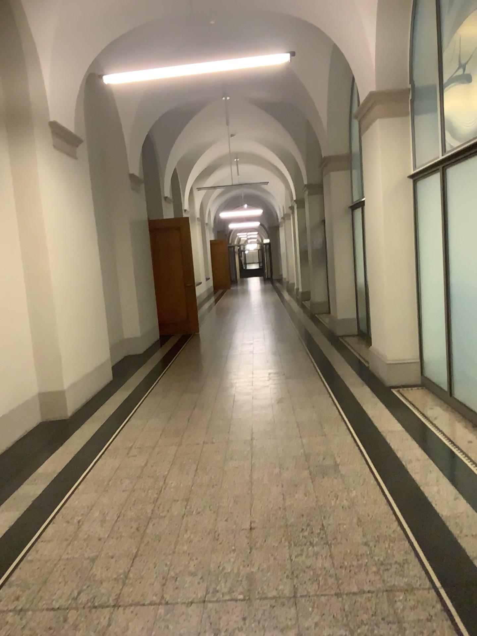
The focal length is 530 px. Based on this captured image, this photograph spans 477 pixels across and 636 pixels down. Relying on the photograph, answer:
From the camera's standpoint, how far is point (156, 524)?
307 centimetres

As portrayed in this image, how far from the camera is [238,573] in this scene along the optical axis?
253 centimetres

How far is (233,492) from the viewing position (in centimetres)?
343

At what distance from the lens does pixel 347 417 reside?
4.75 metres

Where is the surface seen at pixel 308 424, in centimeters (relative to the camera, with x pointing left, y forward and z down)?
(-60, 463, 95)

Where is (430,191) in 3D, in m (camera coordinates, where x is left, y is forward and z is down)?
(-1.74, 4.86, -1.14)

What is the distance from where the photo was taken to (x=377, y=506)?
3061mm

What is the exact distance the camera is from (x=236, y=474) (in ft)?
12.1

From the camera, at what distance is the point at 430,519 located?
9.47ft

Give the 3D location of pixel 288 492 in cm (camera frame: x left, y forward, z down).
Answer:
(-31, 336, 111)

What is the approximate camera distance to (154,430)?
476cm

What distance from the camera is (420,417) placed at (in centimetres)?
459

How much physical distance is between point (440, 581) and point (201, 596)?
1069 millimetres

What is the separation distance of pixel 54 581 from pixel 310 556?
1250 millimetres

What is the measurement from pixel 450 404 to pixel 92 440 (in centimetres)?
324

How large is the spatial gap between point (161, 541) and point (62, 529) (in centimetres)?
64
